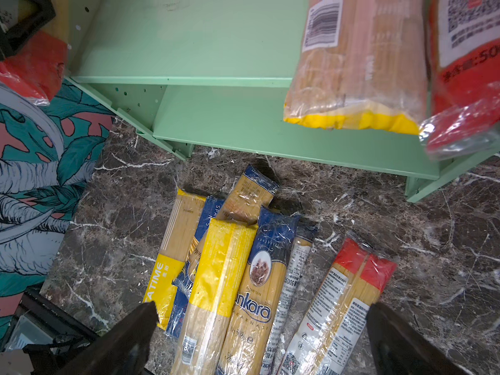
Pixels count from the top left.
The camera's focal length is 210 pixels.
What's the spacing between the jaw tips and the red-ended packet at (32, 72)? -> Roughly 33.8 cm
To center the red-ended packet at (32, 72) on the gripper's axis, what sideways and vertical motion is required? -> 25.0 cm left, 9.6 cm up
